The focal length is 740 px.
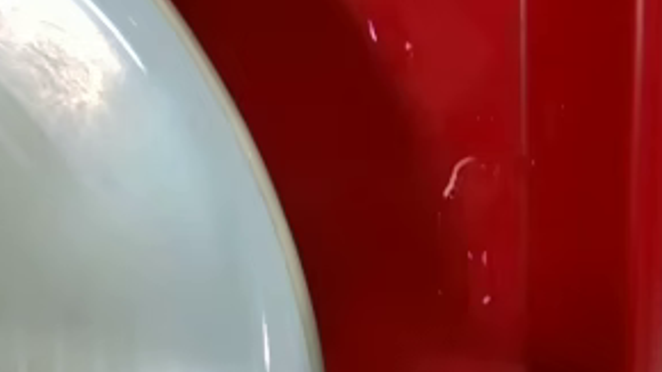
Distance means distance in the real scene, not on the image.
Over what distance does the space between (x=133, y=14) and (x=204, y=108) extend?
0.052ft

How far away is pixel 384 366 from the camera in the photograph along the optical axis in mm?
112

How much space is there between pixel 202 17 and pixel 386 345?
55mm

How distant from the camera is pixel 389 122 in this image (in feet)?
0.332

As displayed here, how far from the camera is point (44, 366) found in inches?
4.61

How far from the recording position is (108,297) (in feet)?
0.364

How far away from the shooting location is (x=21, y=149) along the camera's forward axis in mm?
107

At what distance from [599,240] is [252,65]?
52 millimetres

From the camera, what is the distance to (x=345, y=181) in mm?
105

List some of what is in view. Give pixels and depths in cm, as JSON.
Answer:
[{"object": "red tray", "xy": [507, 83], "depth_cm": 9.6}]

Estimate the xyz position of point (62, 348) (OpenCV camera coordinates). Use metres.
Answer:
(-0.042, 0.025, 0.115)

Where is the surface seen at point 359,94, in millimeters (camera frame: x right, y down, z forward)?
(4, -13, 101)

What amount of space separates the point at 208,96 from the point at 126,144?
0.046ft

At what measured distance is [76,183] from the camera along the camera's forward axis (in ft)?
0.351

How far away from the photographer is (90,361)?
115 mm
